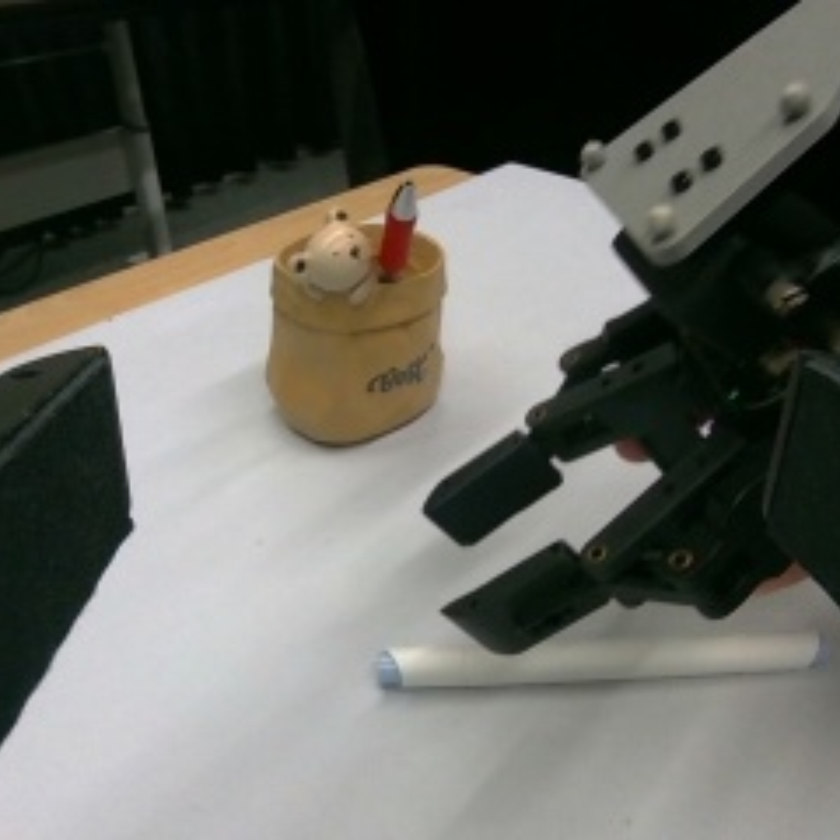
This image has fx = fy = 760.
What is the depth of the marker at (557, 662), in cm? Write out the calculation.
Physical span ~ 14.5 cm
Endpoints: (376, 670), (823, 651)
Span in the image = sqrt((823 - 376)**2 + (670 - 651)**2) = 447 px
Depth = focal length * physical span / span in the image = 760 * 14.5 / 447 = 24.7 cm
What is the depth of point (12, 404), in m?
0.067
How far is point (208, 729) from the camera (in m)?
0.236
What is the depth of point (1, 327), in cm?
48.7
